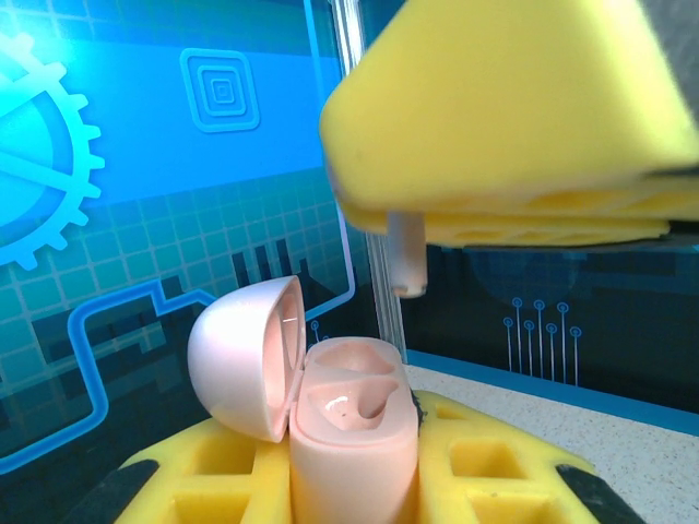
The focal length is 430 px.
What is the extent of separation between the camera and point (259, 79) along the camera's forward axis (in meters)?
0.671

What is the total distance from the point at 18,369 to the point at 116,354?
100mm

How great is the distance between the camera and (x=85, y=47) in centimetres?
49.6

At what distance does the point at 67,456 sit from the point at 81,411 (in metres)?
0.053

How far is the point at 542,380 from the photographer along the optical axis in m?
0.721

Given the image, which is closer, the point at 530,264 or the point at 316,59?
the point at 530,264

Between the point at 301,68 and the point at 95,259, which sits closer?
the point at 95,259

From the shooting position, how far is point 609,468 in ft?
1.671

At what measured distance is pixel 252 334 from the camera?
0.218ft

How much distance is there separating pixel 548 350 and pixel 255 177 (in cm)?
56.3

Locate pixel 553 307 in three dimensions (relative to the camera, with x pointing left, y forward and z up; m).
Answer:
(-0.330, 0.686, -0.074)

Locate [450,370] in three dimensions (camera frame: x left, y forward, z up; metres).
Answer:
(-0.193, 0.811, -0.208)

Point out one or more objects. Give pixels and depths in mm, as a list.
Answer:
- pale pink charging case (352, 437): 62 mm

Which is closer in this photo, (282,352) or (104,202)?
(282,352)

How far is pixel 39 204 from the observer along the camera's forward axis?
470mm

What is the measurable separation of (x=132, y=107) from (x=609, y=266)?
690mm

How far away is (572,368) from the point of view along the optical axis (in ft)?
2.267

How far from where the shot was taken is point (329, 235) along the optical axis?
0.797 m
